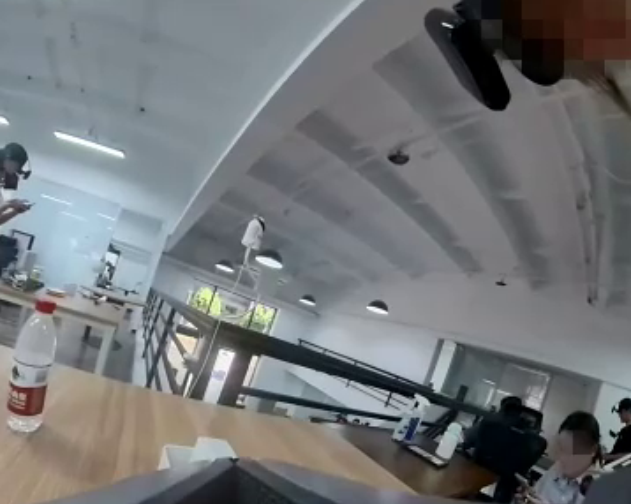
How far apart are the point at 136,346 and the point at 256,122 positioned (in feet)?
10.92

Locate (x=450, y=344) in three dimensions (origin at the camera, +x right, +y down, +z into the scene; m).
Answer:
(3.116, 1.888, 5.778)

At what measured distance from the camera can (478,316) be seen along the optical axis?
5.38m

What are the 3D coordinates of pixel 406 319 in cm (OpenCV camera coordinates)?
(209.6, 144.2, 604.6)

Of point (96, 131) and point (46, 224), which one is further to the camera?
point (96, 131)

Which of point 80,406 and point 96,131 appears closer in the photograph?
point 80,406

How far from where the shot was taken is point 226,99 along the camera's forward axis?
3.41 metres

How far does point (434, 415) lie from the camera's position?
4415 mm

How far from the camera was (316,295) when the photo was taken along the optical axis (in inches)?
280.15

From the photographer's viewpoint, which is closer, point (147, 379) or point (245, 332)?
point (245, 332)

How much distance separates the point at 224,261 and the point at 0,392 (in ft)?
20.59

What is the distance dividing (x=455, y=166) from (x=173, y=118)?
4004 millimetres

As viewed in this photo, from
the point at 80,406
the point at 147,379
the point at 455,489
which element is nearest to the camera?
the point at 80,406

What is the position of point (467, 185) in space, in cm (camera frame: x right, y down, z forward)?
(206.6, -95.2, 371.9)

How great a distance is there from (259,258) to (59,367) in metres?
4.10

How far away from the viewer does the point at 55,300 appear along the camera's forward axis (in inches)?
45.92

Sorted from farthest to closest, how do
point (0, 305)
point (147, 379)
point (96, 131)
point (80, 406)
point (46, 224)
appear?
point (96, 131) > point (46, 224) > point (0, 305) > point (147, 379) > point (80, 406)

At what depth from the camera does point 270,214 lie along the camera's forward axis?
5.72 meters

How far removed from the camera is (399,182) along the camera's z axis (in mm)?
4179

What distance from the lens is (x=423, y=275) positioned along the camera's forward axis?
6.39 meters

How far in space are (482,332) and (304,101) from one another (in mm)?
5642

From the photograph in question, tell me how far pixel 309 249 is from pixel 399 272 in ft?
7.38

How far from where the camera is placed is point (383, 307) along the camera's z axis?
564.4 centimetres
